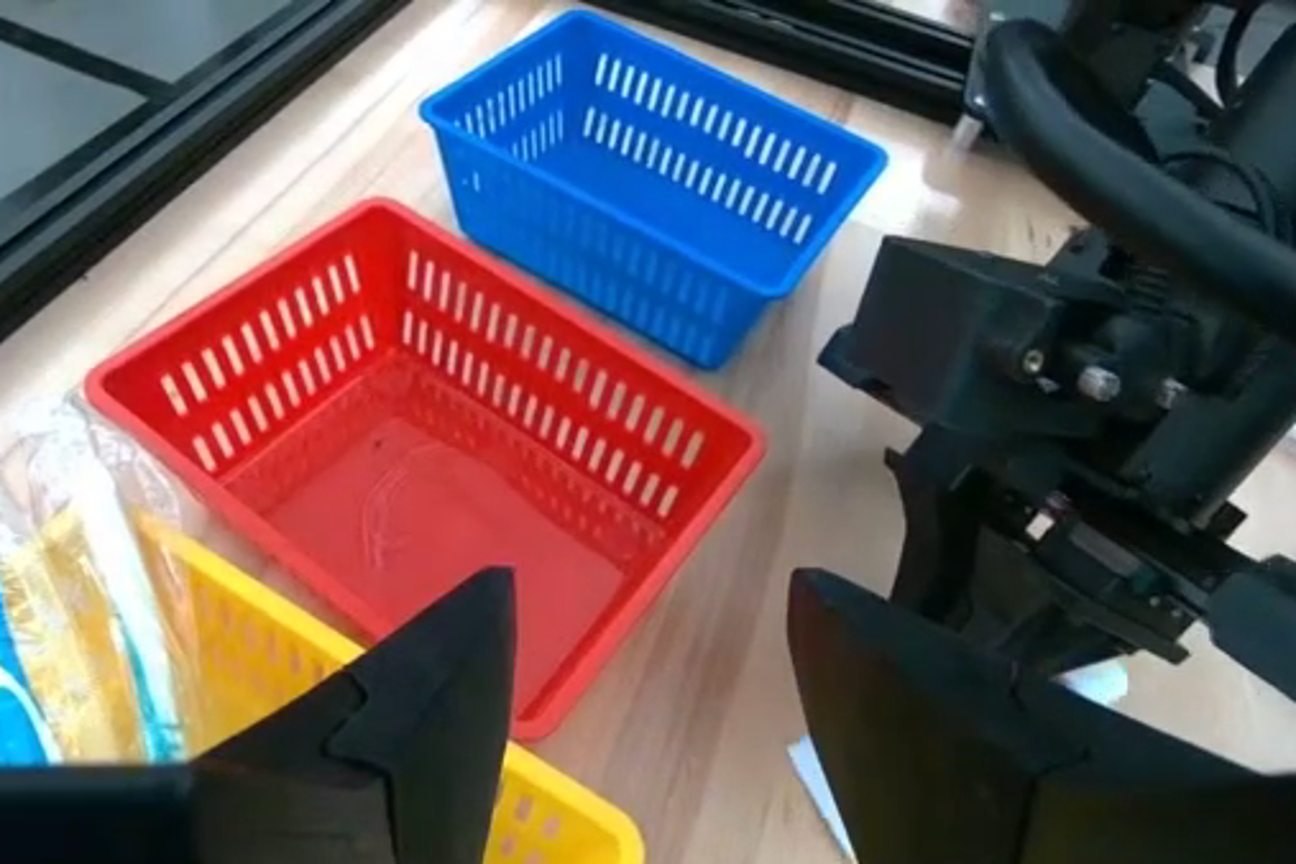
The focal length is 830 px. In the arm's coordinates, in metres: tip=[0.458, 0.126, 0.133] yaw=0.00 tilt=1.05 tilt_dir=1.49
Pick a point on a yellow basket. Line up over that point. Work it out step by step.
Yellow basket: at (566, 844)
Where the gripper would land: (581, 805)
Gap right in the image: about -0.001 m
Gap up in the image: about -0.003 m
Image right, in the arm's axes = (cos(yaw), sin(yaw)) = (cos(0.00), sin(0.00)) = (1.000, 0.000)
Image up, in the arm's axes = (-sin(yaw), cos(yaw)) = (0.000, 1.000)
Move = gap right * image right + gap up * image up = -0.001 * (1.000, 0.000) + (-0.003) * (0.000, 1.000) = (-0.001, -0.003) m
Target = tip + move = (0.458, 0.126) + (-0.001, -0.003) = (0.457, 0.123) m
Distance to move = sqrt((-0.001)^2 + (-0.003)^2) = 0.003 m
Lined up to begin with (within 0.02 m)? 0.003 < 0.02, so yes
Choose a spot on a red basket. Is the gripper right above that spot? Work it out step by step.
Red basket: at (407, 420)
Where the gripper would land: (581, 805)
Gap right in the image: about -0.055 m
Gap up in the image: about 0.143 m
Image right, in the arm's axes = (cos(yaw), sin(yaw)) = (cos(0.00), sin(0.00)) = (1.000, 0.000)
Image up, in the arm's axes = (-sin(yaw), cos(yaw)) = (0.000, 1.000)
Move = gap right * image right + gap up * image up = -0.055 * (1.000, 0.000) + 0.143 * (0.000, 1.000) = (-0.055, 0.143) m
Target = tip + move = (0.458, 0.126) + (-0.055, 0.143) = (0.403, 0.269) m
Distance to move = sqrt((-0.055)^2 + 0.143^2) = 0.153 m
Lined up (within 0.02 m)? 0.153 >= 0.02, so no
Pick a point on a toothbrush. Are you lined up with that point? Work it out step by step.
Toothbrush: at (16, 732)
Where the gripper would land: (581, 805)
Gap right in the image: about -0.113 m
Gap up in the image: about 0.009 m
Image right, in the arm's axes = (cos(yaw), sin(yaw)) = (cos(0.00), sin(0.00)) = (1.000, 0.000)
Image up, in the arm's axes = (-sin(yaw), cos(yaw)) = (0.000, 1.000)
Move = gap right * image right + gap up * image up = -0.113 * (1.000, 0.000) + 0.009 * (0.000, 1.000) = (-0.113, 0.009) m
Target = tip + move = (0.458, 0.126) + (-0.113, 0.009) = (0.345, 0.135) m
Distance to move = sqrt((-0.113)^2 + 0.009^2) = 0.113 m
Lined up (within 0.02 m)? 0.113 >= 0.02, so no
